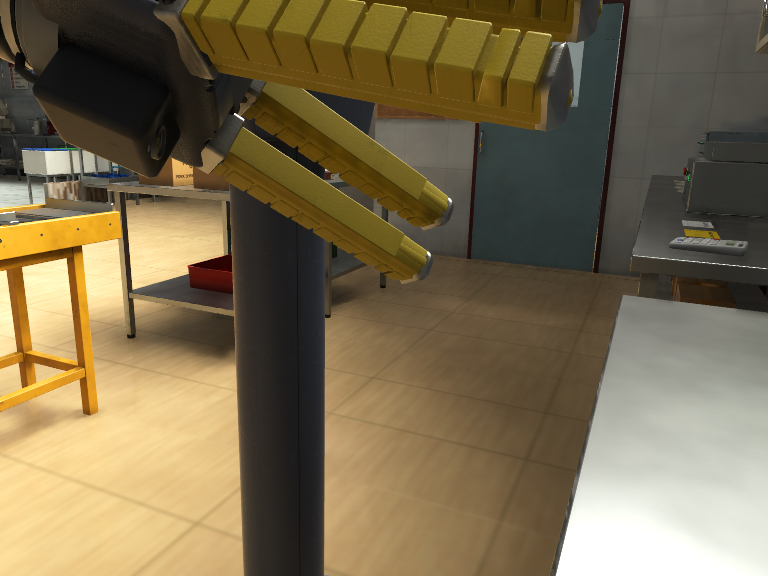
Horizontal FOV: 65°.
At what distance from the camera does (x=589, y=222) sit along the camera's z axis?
487.4cm

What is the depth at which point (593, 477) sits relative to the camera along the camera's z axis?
422 mm

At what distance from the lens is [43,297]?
3.837m

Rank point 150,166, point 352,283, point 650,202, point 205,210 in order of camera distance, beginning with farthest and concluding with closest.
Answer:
point 205,210 > point 352,283 > point 650,202 > point 150,166

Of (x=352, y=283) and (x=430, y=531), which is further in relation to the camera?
(x=352, y=283)

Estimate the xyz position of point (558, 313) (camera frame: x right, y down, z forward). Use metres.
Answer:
(1.103, 0.161, 3.805)

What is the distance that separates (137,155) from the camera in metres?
0.195

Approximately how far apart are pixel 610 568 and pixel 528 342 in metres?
2.997

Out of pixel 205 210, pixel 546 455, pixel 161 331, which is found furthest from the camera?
pixel 205 210

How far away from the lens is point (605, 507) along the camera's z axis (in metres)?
0.388

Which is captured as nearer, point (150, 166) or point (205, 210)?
point (150, 166)

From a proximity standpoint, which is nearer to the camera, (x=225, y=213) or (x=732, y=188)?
(x=732, y=188)

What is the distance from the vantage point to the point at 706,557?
1.129 feet

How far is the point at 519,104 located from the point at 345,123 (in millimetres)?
127

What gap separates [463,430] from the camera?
2268 mm

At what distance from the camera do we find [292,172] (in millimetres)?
244

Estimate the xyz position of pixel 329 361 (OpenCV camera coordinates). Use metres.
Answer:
(-0.263, 0.355, 2.908)

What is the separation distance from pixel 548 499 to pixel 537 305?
2.245 m

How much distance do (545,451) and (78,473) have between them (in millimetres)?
1561

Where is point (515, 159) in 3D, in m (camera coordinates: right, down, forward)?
(1.093, -1.068, 5.004)

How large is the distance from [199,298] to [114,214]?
826 millimetres

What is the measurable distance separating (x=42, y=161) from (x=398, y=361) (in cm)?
694.7

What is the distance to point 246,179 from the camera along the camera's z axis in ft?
0.800
